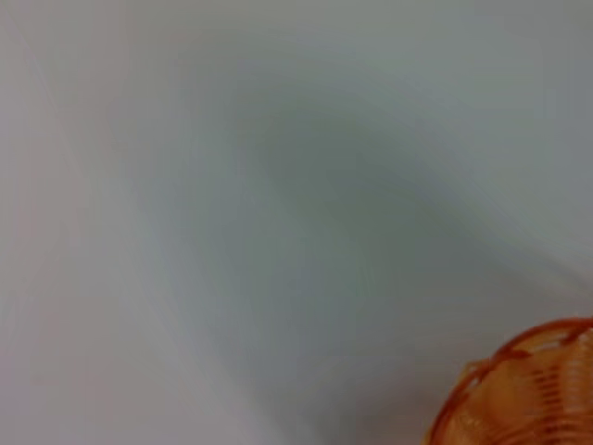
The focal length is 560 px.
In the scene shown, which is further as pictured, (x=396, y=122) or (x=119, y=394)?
(x=396, y=122)

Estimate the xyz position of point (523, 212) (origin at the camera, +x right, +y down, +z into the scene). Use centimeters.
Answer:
(10.9, -0.6, 26.6)

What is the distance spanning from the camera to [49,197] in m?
0.241

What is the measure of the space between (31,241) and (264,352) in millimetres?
105

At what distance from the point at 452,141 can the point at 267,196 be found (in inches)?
3.86

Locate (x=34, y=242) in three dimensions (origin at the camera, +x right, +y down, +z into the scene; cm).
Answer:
(-10.4, 0.7, 23.1)

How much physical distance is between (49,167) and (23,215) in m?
0.025

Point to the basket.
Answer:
(523, 388)

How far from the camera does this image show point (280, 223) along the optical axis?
248 mm

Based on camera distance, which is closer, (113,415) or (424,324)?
(113,415)

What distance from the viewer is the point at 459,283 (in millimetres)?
245

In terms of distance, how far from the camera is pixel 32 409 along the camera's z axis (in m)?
0.204

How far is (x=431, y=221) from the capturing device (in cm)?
25.8

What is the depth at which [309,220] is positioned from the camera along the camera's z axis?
0.823ft

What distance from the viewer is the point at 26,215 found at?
0.236m

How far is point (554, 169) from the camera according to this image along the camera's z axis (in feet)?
0.916

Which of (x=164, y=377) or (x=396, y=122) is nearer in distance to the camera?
(x=164, y=377)

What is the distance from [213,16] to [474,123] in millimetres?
146
